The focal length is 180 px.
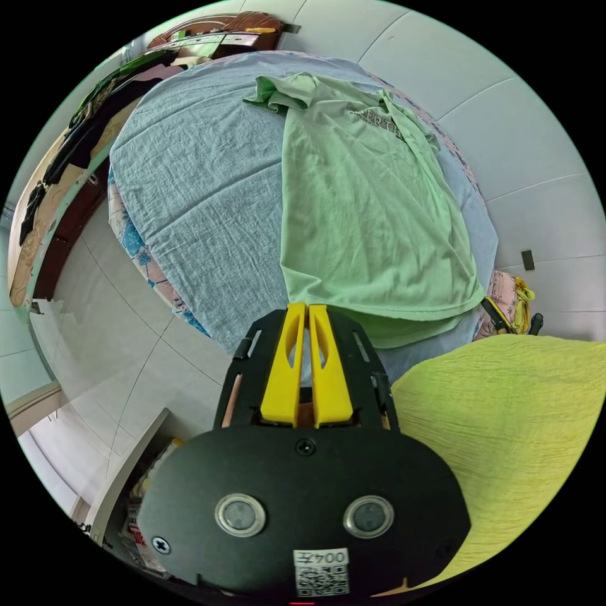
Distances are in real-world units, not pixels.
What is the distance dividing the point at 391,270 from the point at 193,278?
17.74 inches

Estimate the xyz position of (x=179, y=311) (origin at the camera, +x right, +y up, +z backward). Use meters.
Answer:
(-0.250, -0.007, -0.299)

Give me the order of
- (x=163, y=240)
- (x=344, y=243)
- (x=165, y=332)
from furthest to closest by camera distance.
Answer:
(x=165, y=332) > (x=344, y=243) > (x=163, y=240)

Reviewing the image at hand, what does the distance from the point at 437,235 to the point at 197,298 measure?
711 millimetres

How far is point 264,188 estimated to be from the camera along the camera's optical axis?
1.112 ft

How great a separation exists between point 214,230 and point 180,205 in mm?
108

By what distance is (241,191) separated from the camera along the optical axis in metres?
0.32

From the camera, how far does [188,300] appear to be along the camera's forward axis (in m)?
0.29

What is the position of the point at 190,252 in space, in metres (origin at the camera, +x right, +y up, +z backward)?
(-0.226, 0.107, -0.295)

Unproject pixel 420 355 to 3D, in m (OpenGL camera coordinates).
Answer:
(0.351, -0.145, -0.474)

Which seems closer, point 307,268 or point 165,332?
point 307,268

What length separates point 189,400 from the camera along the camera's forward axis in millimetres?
1488

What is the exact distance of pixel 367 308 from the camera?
1.276 feet

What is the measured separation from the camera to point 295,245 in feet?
1.15

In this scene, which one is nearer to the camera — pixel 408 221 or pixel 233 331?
pixel 233 331

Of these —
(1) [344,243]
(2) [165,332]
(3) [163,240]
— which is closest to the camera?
(3) [163,240]

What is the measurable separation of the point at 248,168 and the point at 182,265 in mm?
266

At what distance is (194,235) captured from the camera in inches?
11.67

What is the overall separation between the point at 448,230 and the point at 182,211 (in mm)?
797

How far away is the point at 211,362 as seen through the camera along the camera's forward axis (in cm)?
153.6

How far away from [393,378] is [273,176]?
1.975 ft

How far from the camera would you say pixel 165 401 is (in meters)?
1.40
